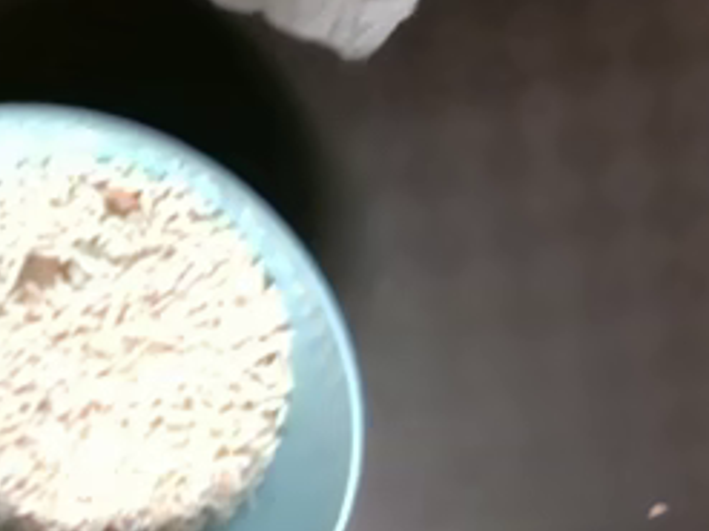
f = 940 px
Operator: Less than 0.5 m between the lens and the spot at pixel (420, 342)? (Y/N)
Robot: Y
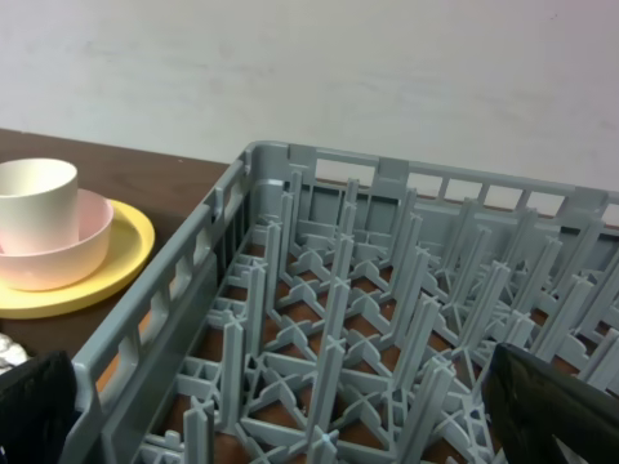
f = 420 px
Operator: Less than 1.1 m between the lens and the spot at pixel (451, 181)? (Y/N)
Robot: Y
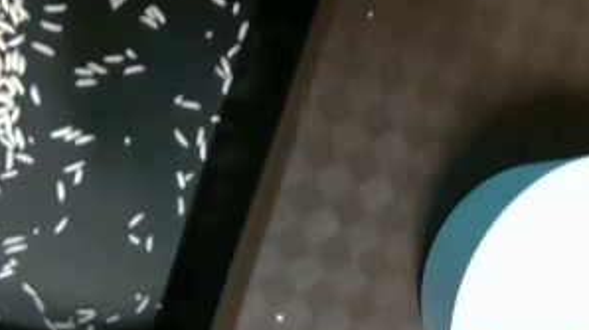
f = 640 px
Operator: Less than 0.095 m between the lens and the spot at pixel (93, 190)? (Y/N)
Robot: N
